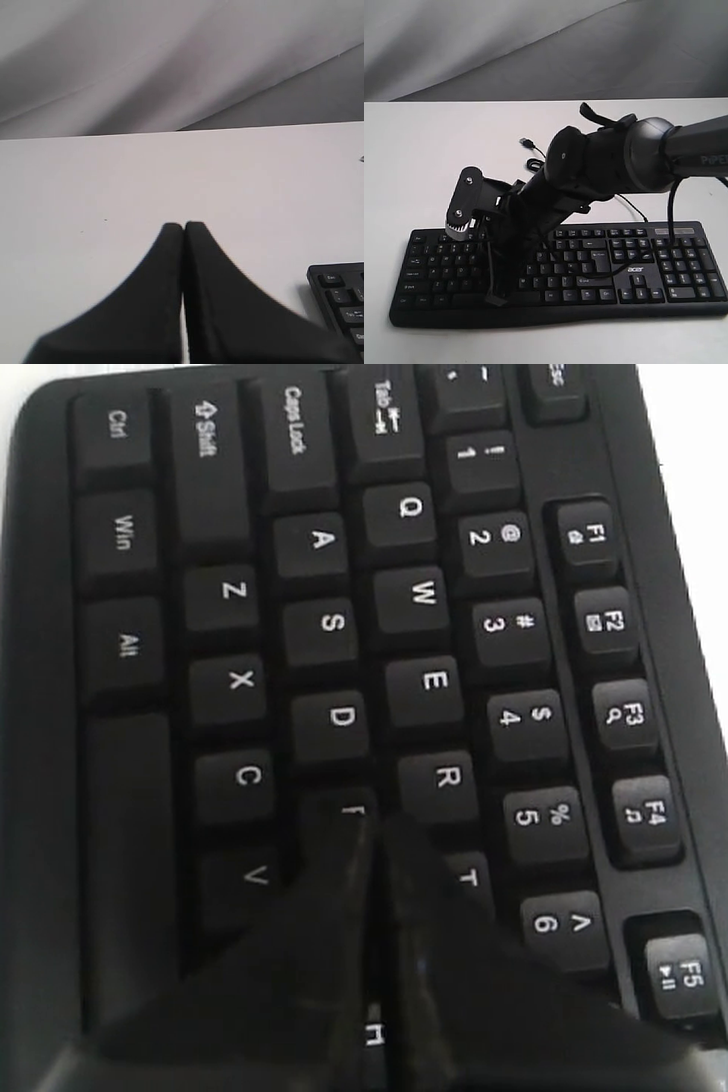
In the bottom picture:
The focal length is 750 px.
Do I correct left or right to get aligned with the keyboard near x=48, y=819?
left
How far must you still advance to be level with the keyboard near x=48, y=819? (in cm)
2.6 cm
